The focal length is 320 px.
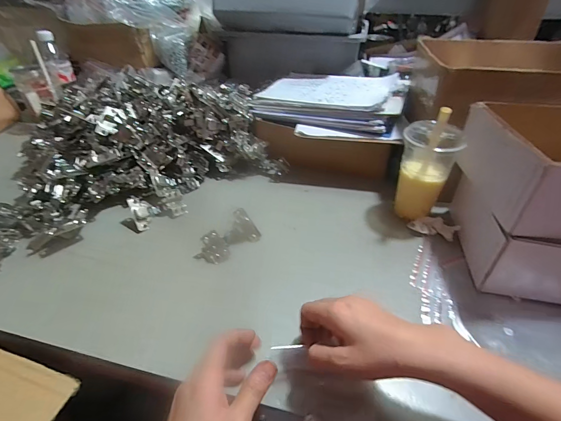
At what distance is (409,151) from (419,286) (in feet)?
0.715

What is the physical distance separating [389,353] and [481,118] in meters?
0.374

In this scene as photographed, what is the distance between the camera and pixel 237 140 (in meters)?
0.650

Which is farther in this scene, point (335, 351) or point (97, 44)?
point (97, 44)

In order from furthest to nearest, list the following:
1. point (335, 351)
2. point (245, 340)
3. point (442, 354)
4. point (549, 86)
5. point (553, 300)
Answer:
point (549, 86), point (553, 300), point (245, 340), point (335, 351), point (442, 354)

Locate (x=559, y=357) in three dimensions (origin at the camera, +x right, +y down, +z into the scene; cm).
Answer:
(33.2, 17.4, 37.6)

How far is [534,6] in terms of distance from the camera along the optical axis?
0.690 m

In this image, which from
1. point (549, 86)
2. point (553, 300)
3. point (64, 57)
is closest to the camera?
point (553, 300)

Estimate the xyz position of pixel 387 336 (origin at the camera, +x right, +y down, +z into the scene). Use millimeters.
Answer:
(96, 113, 283)

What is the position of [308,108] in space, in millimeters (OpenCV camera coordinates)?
(59, -213, 663)

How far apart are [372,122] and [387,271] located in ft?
0.935

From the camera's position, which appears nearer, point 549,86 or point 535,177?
point 535,177

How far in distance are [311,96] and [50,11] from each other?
32.14 inches

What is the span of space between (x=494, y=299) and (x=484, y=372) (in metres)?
0.237

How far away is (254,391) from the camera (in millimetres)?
282

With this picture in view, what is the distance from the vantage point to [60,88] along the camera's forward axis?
81.7 centimetres

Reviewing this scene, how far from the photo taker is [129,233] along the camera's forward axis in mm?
544

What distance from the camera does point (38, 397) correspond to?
34.4cm

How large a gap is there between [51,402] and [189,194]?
14.85 inches

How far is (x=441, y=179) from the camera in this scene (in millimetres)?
513

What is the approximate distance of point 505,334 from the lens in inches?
15.69

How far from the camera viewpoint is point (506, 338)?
0.395m

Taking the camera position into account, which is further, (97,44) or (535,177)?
(97,44)
